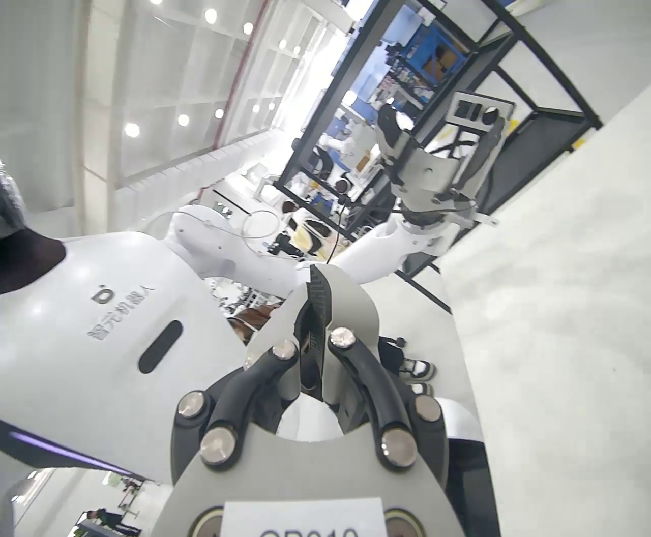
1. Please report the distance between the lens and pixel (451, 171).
245 mm
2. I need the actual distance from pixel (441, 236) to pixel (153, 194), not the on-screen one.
3965 mm
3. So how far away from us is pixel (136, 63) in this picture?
2297 mm
